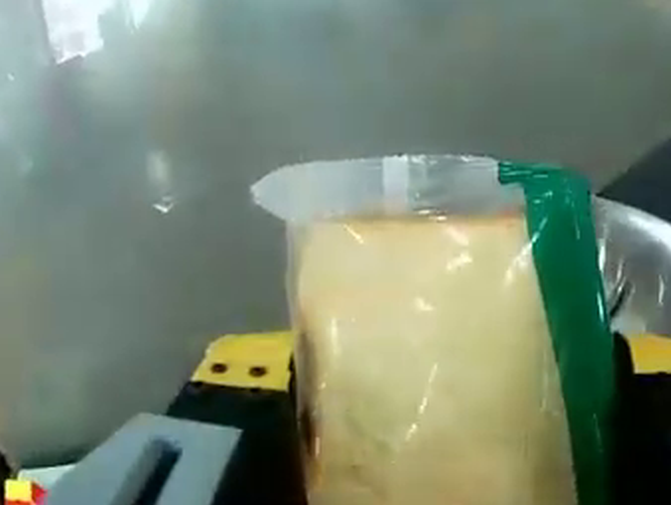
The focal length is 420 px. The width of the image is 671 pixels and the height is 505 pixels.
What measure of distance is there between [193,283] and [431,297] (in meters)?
0.251

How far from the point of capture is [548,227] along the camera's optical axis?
9.7 cm

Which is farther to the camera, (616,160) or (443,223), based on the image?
(616,160)

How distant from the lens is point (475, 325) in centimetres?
9.6

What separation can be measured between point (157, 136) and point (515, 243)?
228 mm

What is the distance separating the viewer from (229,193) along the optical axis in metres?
0.285

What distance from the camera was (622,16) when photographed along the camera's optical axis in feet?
1.050

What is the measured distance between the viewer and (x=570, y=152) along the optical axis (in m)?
0.388

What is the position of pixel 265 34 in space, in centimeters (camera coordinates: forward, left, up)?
(23.4, 5.0, 12.9)

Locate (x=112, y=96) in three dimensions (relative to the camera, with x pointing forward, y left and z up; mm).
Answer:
(222, 144, 83)

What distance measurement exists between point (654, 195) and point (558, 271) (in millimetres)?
488

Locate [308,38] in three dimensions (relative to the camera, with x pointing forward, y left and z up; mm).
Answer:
(243, 22, 132)

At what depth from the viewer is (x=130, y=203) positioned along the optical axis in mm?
263

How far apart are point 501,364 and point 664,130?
0.583 metres

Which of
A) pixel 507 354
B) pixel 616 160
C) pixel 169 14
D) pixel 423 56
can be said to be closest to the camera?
pixel 507 354

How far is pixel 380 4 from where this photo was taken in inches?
9.61

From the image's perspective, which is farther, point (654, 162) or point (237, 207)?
point (654, 162)

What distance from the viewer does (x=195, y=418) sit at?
8.5cm

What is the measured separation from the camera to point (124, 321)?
309mm

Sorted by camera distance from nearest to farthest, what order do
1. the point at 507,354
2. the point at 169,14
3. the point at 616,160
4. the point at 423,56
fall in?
the point at 507,354
the point at 169,14
the point at 423,56
the point at 616,160

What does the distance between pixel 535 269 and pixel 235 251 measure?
24.9 cm

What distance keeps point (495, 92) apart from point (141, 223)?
0.297 metres

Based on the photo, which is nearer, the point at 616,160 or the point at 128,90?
the point at 128,90
